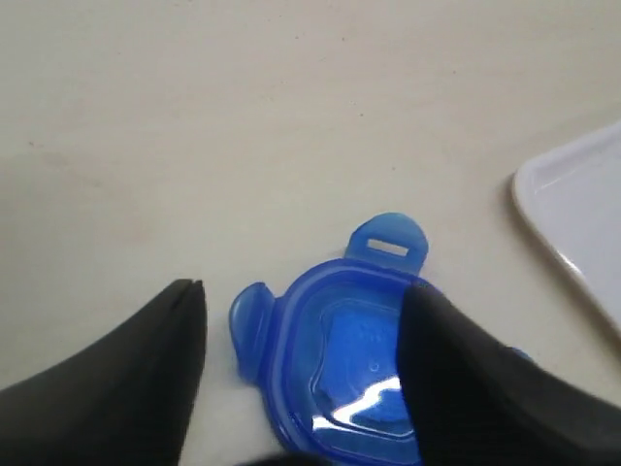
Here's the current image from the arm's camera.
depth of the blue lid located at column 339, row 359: 7 inches
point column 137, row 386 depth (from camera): 3 inches
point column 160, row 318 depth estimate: 4 inches
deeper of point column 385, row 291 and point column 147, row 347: point column 385, row 291
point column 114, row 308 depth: 7 inches
